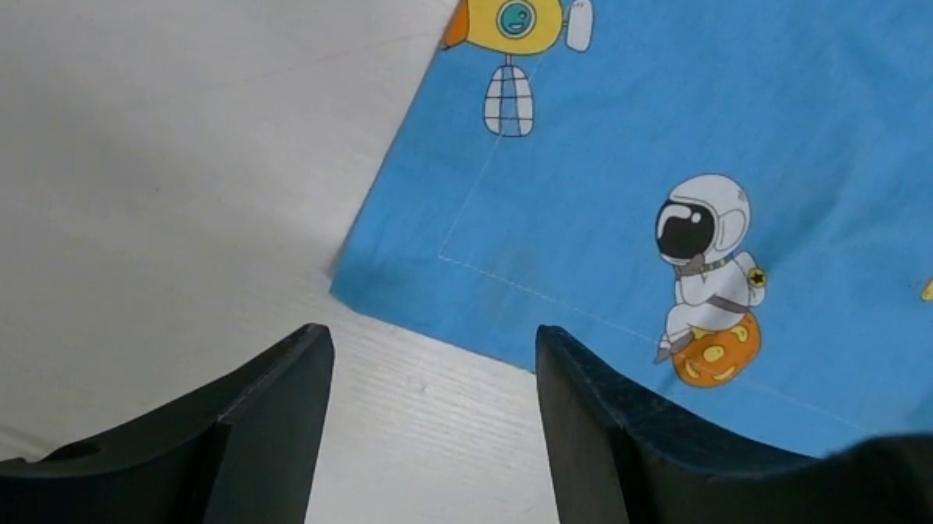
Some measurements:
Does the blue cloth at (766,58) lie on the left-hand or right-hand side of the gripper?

right

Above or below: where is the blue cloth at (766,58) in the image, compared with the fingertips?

Above

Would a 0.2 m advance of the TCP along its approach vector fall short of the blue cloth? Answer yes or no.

No

